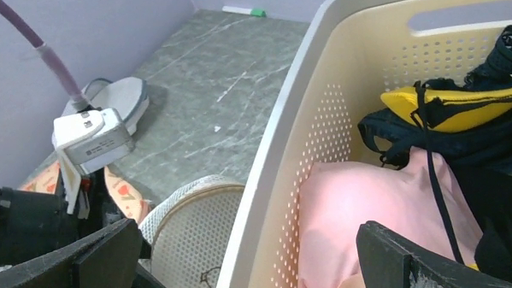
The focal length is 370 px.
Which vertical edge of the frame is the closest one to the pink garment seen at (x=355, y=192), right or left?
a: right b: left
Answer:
a
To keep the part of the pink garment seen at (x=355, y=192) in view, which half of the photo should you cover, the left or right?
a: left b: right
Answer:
a
